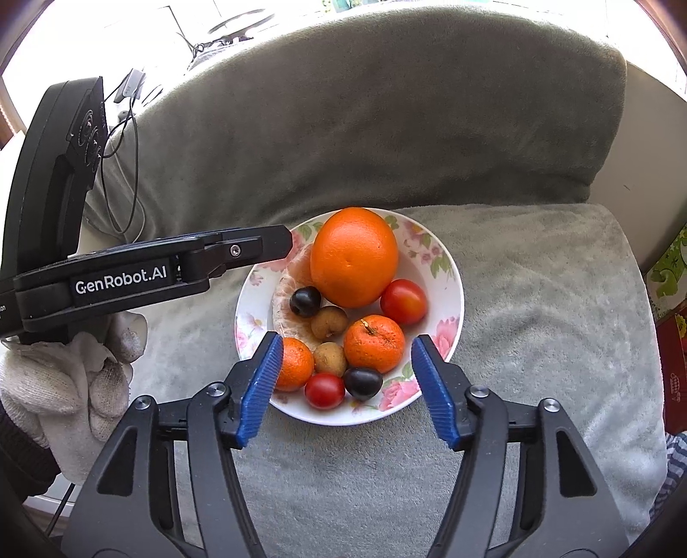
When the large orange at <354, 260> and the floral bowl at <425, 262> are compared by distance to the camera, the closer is the large orange.
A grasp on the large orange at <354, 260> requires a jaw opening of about 6 cm.
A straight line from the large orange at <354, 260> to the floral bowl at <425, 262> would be 6 cm long.
